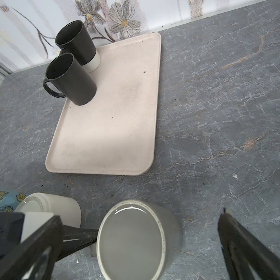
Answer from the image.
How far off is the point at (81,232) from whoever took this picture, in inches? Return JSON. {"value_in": 7.9}
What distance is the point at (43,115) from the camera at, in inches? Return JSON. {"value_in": 18.9}
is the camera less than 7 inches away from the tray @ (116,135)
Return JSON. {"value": false}
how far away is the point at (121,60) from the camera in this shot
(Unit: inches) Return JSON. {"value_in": 17.7}
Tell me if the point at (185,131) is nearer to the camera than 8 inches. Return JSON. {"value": false}
